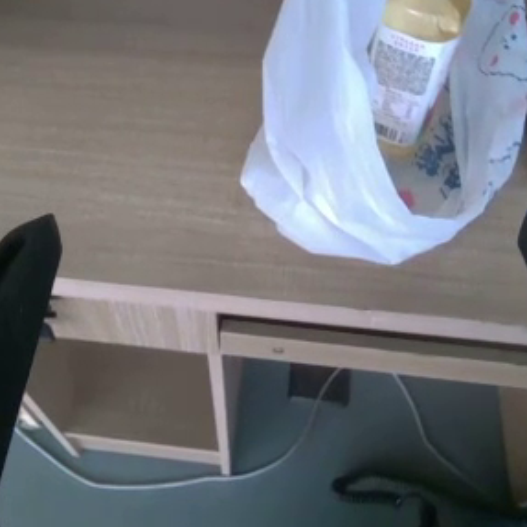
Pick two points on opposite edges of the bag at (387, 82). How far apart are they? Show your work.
Physical size ≈ 21.1 cm
Opposite edges: (265, 59), (525, 108)
Size in pixels = √((525 − 265)² + (108 − 59)²) = 265 px
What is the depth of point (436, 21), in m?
0.420
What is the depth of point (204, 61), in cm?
59.3
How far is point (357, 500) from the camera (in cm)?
102.1
